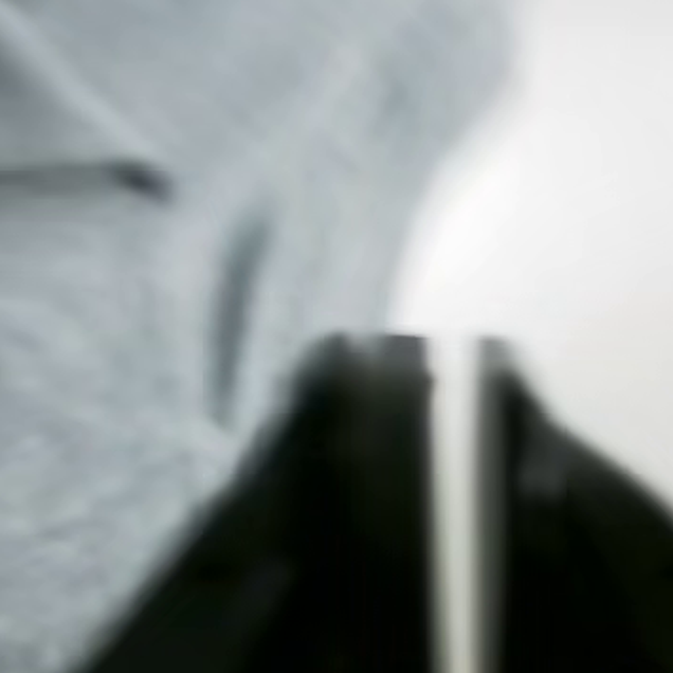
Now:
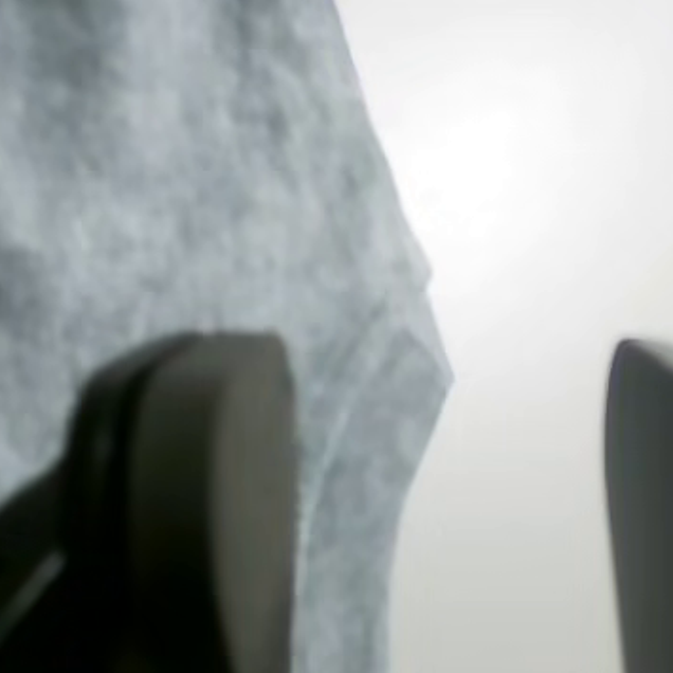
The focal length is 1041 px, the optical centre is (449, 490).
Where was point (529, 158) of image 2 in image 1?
[584, 357]
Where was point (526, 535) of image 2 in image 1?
out of view
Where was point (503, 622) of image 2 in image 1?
out of view
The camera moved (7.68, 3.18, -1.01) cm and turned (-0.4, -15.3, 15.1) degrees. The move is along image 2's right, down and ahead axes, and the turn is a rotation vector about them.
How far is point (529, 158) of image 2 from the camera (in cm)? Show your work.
Same point in image 1: (584, 357)
Lens distortion: small
Without the rotation = (584, 357) rotated by (0.4, 15.3, -15.1) degrees = (836, 269)
Parallax in x = 836 - 529 = 307 px
Pixels from centre = 836 - 449 = 387 px
Depth = (focal length × move right - pixels from centre × move ahead) / parallax = (1041 × 7.68 - 387 × (-1.01)) / 307 = (7994.88 - (-390.87)) / 307 = 8385.75 / 307 = 27.3 cm
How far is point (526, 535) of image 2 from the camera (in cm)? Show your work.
Same point in image 1: out of view, so can't triangulate
Depth by eye ≈ 26.3 cm
